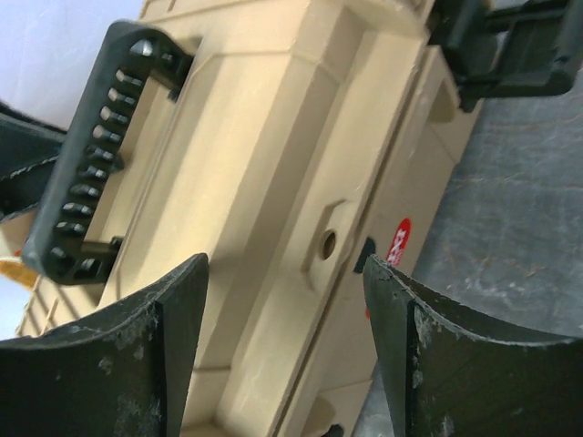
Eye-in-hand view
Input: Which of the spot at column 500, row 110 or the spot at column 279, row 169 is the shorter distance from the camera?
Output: spot at column 279, row 169
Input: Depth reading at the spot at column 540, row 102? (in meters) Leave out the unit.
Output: 0.285
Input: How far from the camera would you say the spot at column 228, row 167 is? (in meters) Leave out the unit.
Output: 0.160
